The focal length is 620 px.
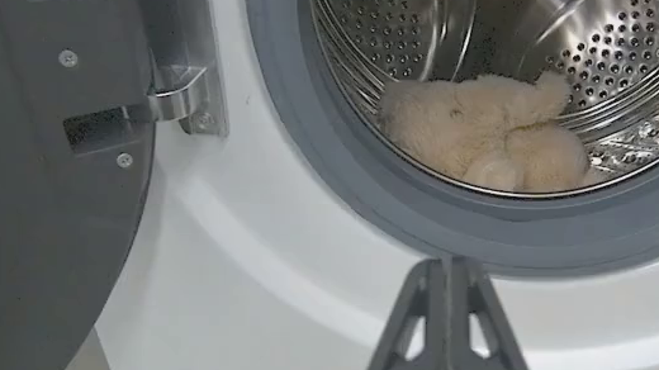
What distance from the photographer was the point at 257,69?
0.381 meters

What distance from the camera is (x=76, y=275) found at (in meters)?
0.361

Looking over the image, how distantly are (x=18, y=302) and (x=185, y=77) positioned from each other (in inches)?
5.73

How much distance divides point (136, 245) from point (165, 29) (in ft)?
0.479

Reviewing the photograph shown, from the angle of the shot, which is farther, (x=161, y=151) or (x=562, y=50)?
(x=562, y=50)

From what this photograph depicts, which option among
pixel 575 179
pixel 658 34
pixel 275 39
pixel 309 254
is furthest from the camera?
pixel 658 34

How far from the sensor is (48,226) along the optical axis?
341mm

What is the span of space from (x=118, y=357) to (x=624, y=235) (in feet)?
1.262

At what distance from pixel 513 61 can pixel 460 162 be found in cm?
25.4

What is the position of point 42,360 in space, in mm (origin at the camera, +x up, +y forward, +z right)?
(-98, 371, -156)

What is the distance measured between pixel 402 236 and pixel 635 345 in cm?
19.1

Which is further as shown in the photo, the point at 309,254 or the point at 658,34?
the point at 658,34

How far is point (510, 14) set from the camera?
0.694 meters

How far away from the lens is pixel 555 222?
0.428 m

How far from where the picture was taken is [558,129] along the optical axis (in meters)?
0.544

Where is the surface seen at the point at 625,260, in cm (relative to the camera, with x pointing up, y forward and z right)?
(-5.0, 39.0, 19.7)

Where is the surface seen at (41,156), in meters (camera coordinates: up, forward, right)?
(0.012, 0.326, -0.133)

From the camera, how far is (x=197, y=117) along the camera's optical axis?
1.308 ft

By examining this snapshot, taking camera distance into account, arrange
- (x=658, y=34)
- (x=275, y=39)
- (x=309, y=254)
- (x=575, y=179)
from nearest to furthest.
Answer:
1. (x=275, y=39)
2. (x=309, y=254)
3. (x=575, y=179)
4. (x=658, y=34)

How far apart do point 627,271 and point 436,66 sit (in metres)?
0.399

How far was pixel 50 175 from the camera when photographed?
331 millimetres

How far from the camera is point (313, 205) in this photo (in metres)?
0.421

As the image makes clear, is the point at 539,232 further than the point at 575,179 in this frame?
No
